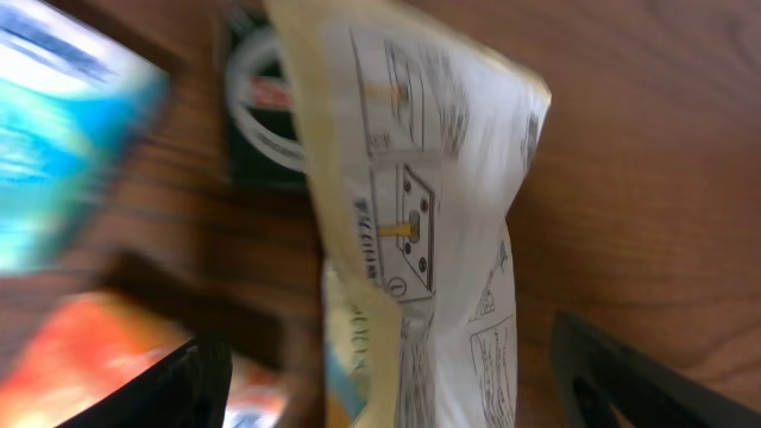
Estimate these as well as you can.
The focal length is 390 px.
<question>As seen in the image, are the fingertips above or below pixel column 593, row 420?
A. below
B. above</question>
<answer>B</answer>
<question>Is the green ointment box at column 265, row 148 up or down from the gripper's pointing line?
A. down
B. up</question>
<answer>B</answer>
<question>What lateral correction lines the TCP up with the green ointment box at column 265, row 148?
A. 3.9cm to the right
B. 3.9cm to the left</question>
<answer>B</answer>
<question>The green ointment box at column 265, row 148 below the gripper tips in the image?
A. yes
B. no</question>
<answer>B</answer>
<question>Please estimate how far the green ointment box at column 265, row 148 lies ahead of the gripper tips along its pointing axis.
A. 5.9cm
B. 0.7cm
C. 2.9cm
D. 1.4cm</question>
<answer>A</answer>
